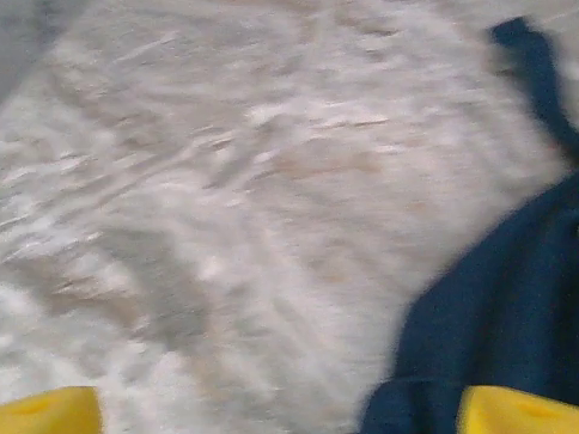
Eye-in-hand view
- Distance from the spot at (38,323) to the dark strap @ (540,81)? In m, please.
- 0.330 m.
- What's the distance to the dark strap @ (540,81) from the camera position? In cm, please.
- 30.3 cm.
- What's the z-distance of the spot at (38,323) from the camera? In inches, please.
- 9.5 in.
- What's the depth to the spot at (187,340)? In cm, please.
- 23.6 cm.
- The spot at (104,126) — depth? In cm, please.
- 30.0 cm.
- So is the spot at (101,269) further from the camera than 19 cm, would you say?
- Yes.
